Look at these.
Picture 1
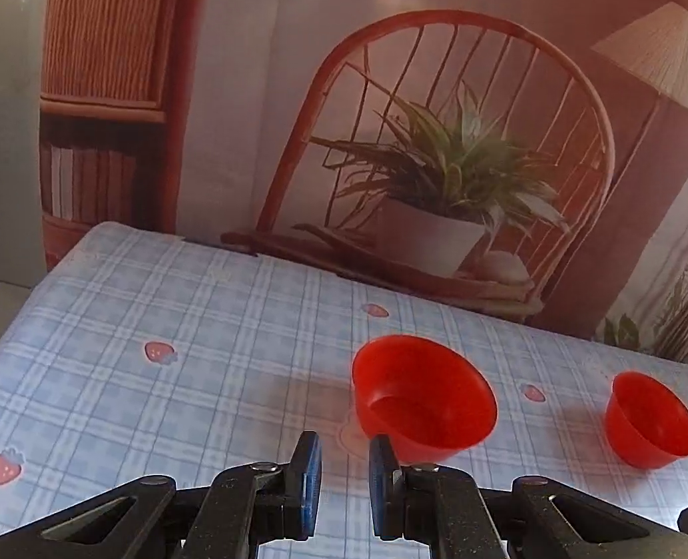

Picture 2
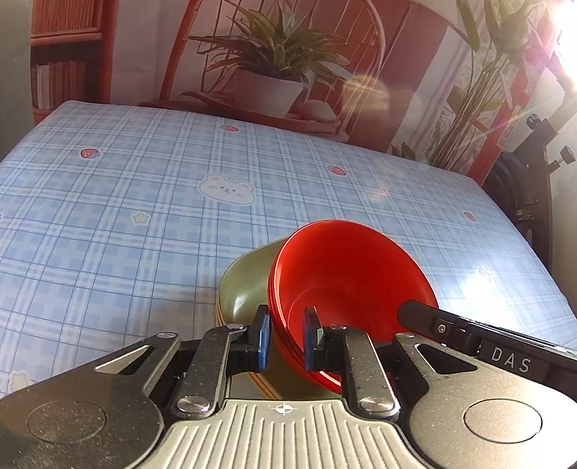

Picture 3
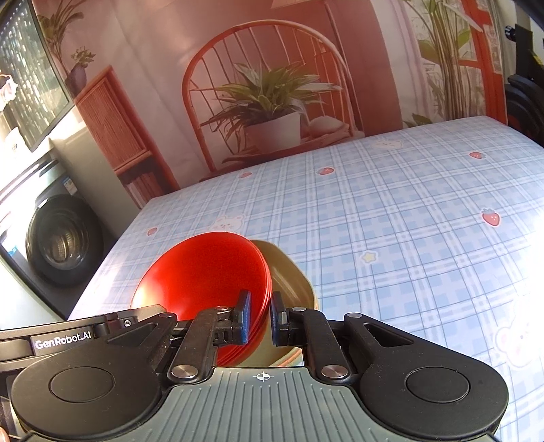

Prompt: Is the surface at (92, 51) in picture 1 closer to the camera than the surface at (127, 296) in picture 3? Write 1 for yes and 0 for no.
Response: 0

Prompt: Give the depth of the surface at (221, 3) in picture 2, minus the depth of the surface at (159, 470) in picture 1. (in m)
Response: 0.141 meters

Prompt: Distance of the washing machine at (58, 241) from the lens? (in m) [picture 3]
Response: about 1.059 meters

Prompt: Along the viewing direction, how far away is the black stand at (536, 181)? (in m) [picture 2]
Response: about 0.735 meters

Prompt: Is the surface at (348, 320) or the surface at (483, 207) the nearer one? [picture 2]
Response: the surface at (348, 320)

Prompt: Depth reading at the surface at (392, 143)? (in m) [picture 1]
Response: about 0.570 meters

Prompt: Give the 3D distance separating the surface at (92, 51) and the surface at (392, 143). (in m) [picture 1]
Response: about 0.376 meters

